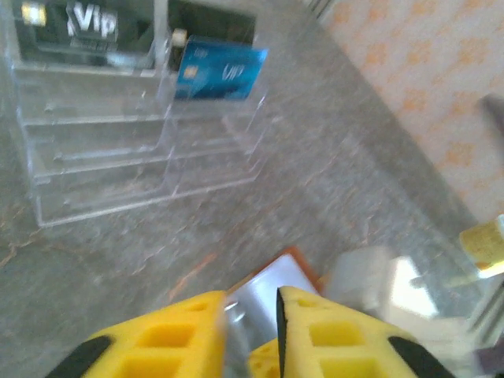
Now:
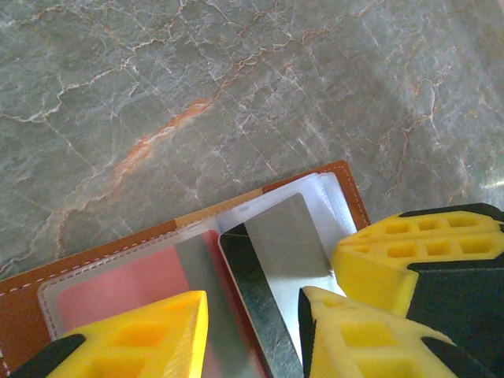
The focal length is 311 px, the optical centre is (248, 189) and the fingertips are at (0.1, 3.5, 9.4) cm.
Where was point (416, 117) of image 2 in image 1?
[352, 243]
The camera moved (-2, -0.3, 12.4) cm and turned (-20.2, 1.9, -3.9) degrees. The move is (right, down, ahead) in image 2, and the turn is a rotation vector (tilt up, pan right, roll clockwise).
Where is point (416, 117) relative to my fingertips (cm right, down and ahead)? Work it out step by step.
Same point in image 1: (352, 243)
Lens distortion: small
Corrected for the turn = (352, 243) rotated by (20.2, -1.9, 3.9) degrees = (340, 139)
Disparity in x = 340 - 416 = -76 px
Pixels from centre = 340 - 248 = 92 px
Depth = (focal length * move right - pixels from centre * move ahead) / disparity = (311 * (-2) - 92 * 12.4) / (-76) = (-622 - 1140.8) / (-76) = -1762.8 / (-76) = 23.2 cm
Right of the camera ≈ 12.7 cm
Down from the camera ≈ -5.4 cm
From the fingertips = (right, down, depth) - fingertips = (12.7, -5.4, 23.2) - (0.1, 3.5, 9.4) = (12.6, -8.9, 13.8) cm
Would closing now pinch that exact spot? no
